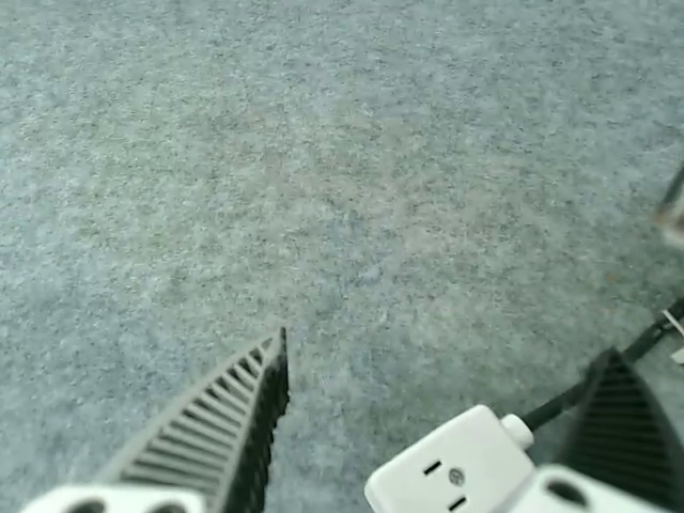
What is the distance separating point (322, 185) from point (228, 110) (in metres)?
0.08

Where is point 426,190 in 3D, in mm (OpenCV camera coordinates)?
(41, -31, 226)

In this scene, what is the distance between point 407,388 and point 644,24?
0.24 meters

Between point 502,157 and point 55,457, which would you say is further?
point 502,157

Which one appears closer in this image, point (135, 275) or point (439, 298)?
point (439, 298)

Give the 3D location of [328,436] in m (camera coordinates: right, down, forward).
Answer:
(-0.004, 0.066, 0.178)

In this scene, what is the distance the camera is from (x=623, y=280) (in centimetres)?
19.5

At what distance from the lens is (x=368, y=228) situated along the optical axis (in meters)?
0.22

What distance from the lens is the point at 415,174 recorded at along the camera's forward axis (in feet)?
0.76

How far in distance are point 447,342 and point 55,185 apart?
214mm

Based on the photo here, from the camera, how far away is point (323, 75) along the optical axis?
0.27 metres

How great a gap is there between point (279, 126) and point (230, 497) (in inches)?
8.29

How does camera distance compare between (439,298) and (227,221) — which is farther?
(227,221)

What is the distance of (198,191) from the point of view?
0.24m

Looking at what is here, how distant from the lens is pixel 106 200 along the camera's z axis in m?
0.25

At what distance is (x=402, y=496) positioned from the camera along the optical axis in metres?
0.14

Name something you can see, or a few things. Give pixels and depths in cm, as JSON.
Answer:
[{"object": "white outlet socket", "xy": [454, 470], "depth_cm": 14.7}]

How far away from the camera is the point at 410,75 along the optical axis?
0.26 meters
